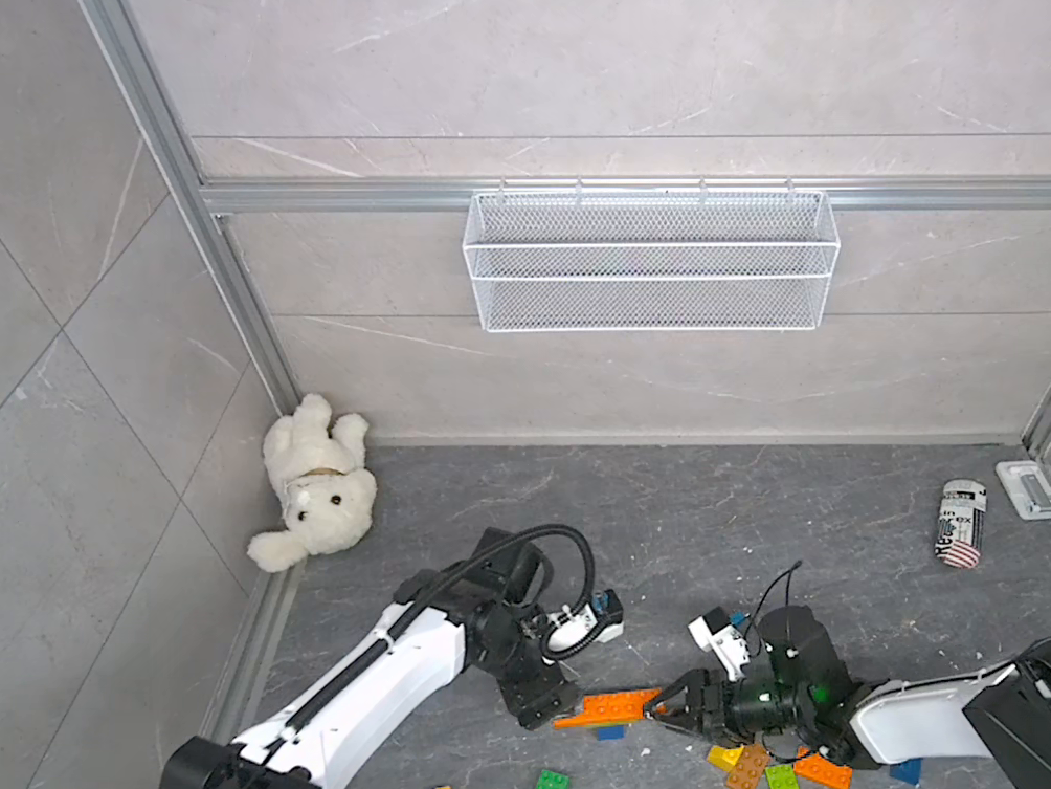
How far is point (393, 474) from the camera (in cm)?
120.0
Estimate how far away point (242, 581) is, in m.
1.08
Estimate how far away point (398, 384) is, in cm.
117.5
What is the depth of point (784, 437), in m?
1.27
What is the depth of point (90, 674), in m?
0.79
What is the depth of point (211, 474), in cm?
100.5
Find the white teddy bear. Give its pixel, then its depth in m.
(325, 486), 1.053 m
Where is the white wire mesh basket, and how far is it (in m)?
(764, 270), 0.955 m
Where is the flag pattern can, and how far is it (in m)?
(961, 499), 1.111 m
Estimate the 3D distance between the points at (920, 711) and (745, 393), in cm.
68.1
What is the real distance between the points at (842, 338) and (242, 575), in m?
0.92
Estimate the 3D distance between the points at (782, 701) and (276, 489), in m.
0.80
